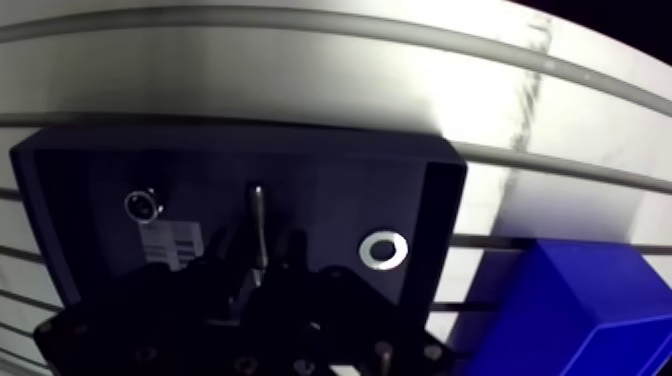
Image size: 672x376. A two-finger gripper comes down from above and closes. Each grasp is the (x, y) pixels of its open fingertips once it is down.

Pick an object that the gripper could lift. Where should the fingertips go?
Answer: [[120, 170], [179, 224]]

